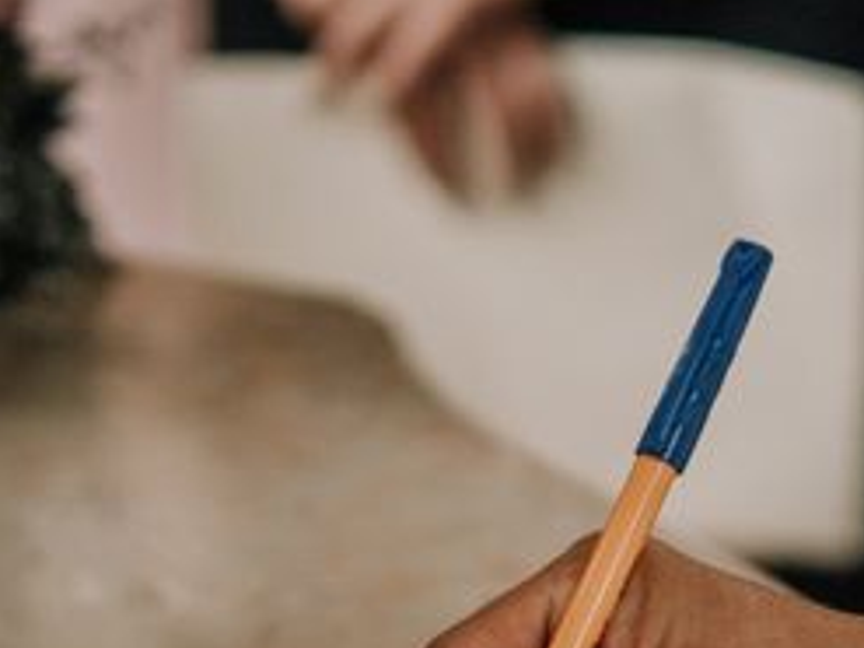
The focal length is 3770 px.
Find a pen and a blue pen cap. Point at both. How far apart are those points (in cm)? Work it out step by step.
Pen: at (617, 555), depth ≈ 72.9 cm
Blue pen cap: at (708, 355), depth ≈ 72.9 cm
Offset in the image plane ≈ 4.2 cm
Depth offset = 72.9 - 72.9 = 0.0 cm
Distance = √(offset in the image plane² + depth offset²) = √(4.2² + 0.0²) = 4.2 cm
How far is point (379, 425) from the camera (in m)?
0.990
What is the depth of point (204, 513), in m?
0.931
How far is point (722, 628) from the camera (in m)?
0.746
